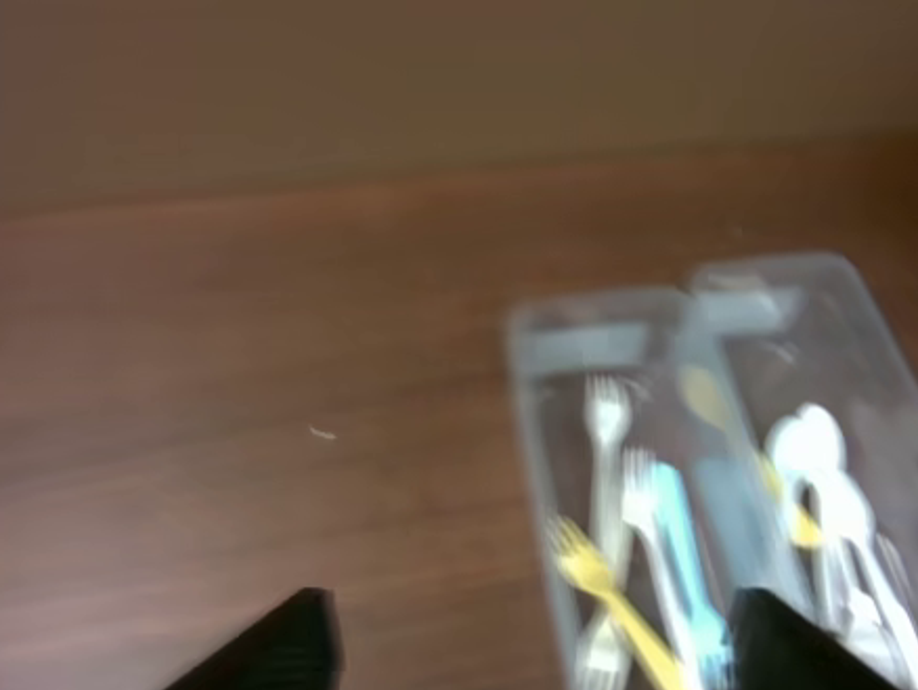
The gripper tips — how far from the white fork @ (604, 657)?
A) 38.2 cm
B) 22.0 cm
A
The gripper tips — how far from the blue fork @ (673, 506)?
A) 20.0 cm
B) 88.1 cm
C) 41.9 cm
C
